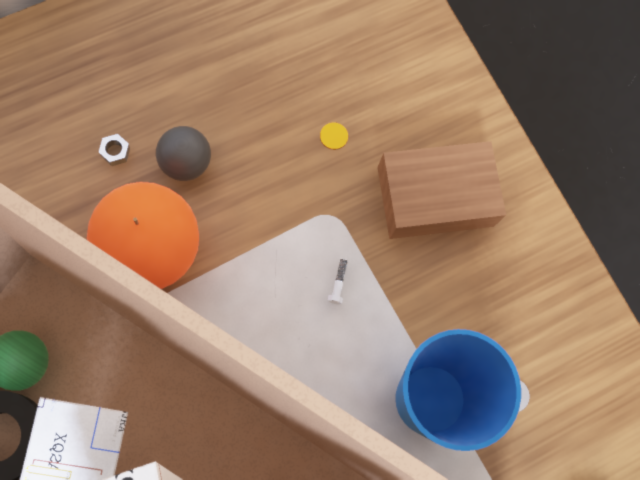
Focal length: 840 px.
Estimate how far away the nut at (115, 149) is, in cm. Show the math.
Actual size ≈ 2.2 cm
Edges: (100, 154), (128, 146)
Size in the image = √((128 − 100)² + (154 − 146)²) = 29 px
Distance from the camera = focal length × actual size / size in the image = 840 × 2.2 / 29 = 63.7 cm
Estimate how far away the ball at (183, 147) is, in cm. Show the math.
Actual size ≈ 3.8 cm
Edges: (183, 126), (183, 180)
Size in the image = 180 − 126 = 54 px
Distance from the camera = focal length × actual size / size in the image = 840 × 3.8 / 54 = 59.1 cm
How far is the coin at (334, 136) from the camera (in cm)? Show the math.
Actual size ≈ 2.1 cm
Edges: (334, 122), (334, 149)
Size in the image = 149 − 122 = 27 px
Distance from the camera = focal length × actual size / size in the image = 840 × 2.1 / 27 = 65.3 cm
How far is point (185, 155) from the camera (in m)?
0.589
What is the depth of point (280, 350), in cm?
59.7
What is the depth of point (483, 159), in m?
0.614
